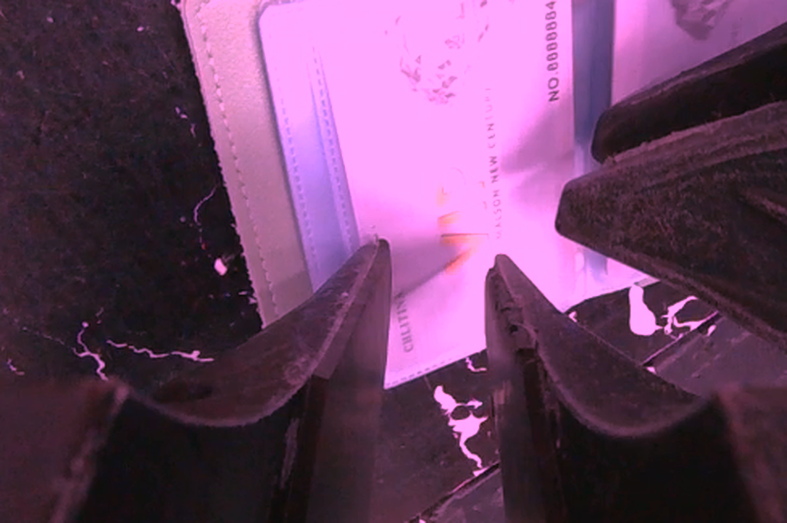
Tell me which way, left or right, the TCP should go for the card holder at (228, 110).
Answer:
left
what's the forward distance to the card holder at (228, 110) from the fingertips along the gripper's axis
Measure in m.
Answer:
approx. 0.012 m
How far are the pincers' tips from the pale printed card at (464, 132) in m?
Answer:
approx. 0.029 m
